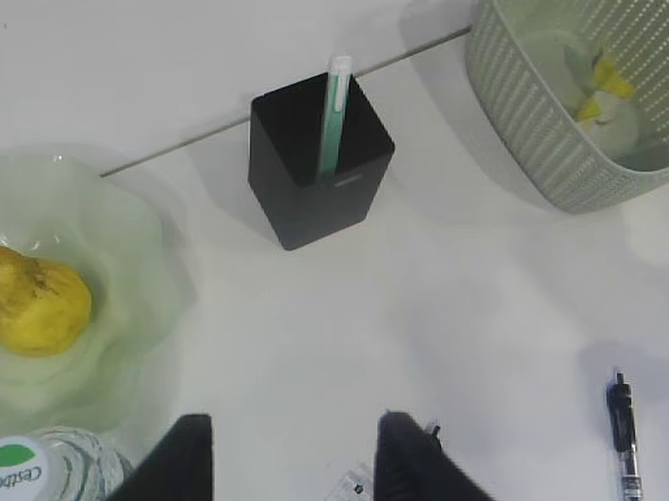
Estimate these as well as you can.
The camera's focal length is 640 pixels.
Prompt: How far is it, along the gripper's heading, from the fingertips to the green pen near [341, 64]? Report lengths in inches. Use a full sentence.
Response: Only counting the approach direction, the green pen near [341, 64] is forward of the fingertip plane by 13.8 inches.

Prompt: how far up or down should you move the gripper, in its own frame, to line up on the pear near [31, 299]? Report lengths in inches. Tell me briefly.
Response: Move the gripper 3.0 inches down.

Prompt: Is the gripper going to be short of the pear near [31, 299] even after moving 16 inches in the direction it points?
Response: No

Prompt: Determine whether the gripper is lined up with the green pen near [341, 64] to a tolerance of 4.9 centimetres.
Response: No

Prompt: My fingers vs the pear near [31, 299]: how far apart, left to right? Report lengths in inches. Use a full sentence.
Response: Laterally, the pear near [31, 299] lies away from the gripper tips by 6.4 inches to the left.

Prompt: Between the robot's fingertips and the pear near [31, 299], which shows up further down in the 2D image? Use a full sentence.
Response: In the 2D image, the robot's fingertips appear further down.

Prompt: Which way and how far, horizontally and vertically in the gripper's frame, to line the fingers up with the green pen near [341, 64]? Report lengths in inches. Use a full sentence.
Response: The gripper should go 1.3 inches to the right and 2.4 inches up.

